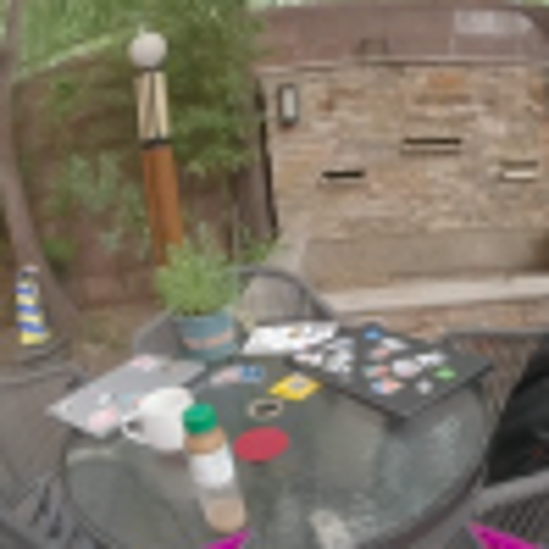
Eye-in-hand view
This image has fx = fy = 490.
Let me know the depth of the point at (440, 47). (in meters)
Depth: 3.54 metres.

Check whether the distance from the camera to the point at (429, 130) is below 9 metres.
Yep

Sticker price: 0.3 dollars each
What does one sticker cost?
One sticker costs 0.3 dollars.

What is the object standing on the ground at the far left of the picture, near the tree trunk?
A blue and yellow striped cone-shaped object

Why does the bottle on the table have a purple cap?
The bottle's cap is actually green, not purple.

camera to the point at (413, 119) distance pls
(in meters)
It's about 3.62 metres away.

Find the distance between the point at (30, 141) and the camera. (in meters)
Roughly 3.89 metres from the viewpoint.

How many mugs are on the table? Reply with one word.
One

